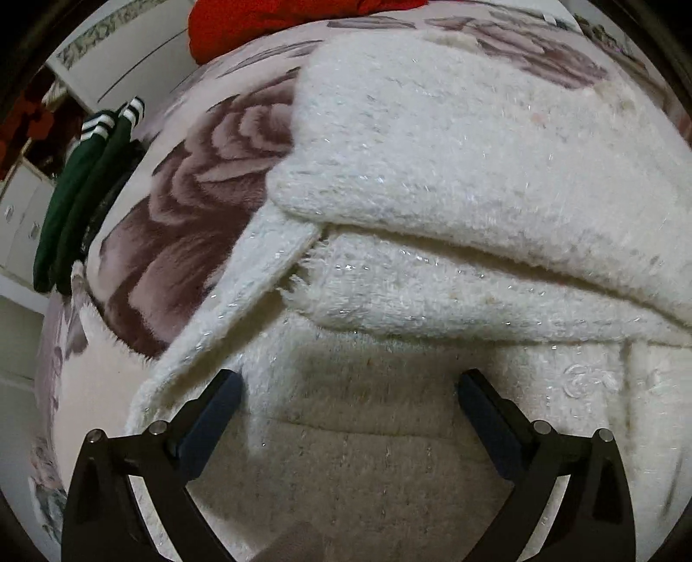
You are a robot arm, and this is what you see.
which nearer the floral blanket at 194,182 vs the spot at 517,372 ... The spot at 517,372.
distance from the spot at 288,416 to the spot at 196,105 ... 45.3 cm.
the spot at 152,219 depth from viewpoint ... 19.4 cm.
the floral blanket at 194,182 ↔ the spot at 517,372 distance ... 26.7 cm.
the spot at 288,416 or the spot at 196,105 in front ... The spot at 288,416.
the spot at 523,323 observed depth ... 8.8 cm.
